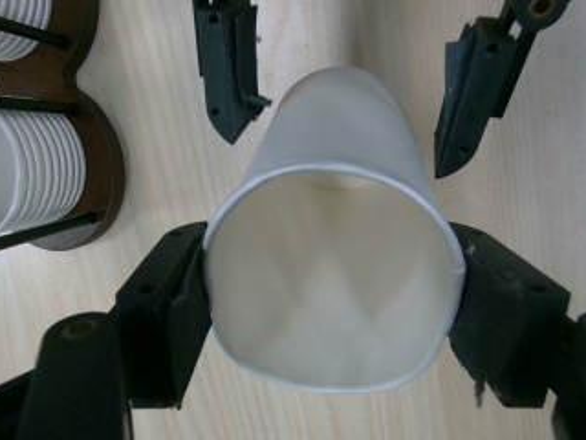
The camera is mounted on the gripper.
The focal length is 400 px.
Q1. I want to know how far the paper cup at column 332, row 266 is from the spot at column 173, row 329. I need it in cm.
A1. 6.0 centimeters

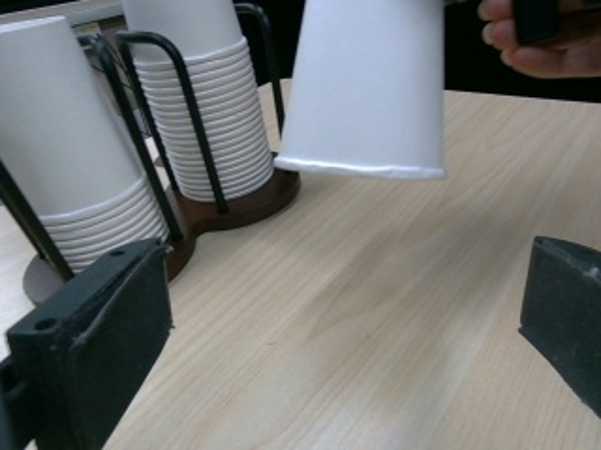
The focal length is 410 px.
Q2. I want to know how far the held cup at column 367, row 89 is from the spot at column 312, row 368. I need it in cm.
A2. 12.3 centimeters

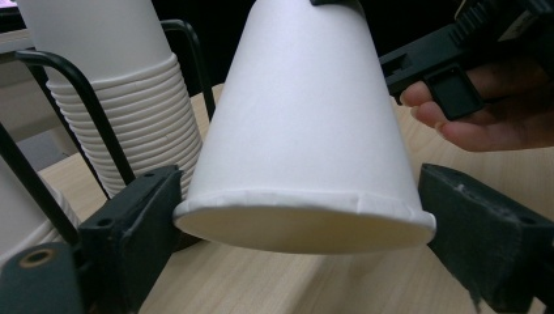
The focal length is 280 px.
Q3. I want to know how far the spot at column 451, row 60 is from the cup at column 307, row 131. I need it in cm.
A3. 11.9 centimeters

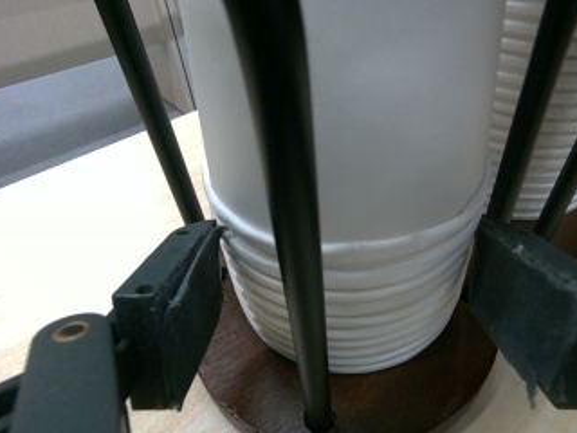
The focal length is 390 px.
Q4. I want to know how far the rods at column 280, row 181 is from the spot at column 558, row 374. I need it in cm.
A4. 5.8 centimeters

